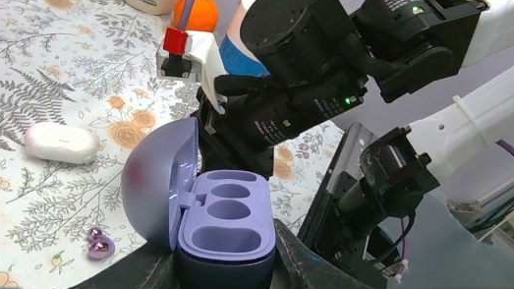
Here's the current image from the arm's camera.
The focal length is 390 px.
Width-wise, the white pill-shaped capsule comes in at 1.4 inches.
